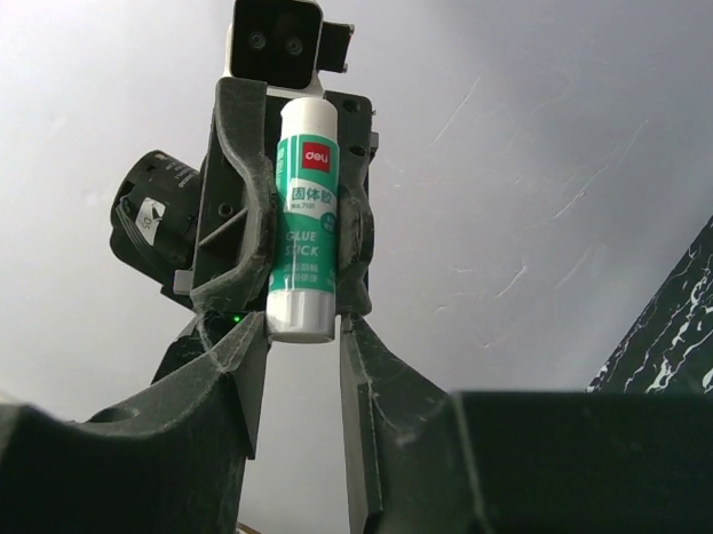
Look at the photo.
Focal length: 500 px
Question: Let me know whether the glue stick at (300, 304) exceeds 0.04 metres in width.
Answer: Nope

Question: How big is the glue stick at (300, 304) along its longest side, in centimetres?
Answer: Around 7.4 centimetres

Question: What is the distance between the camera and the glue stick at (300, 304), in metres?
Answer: Around 0.135 metres

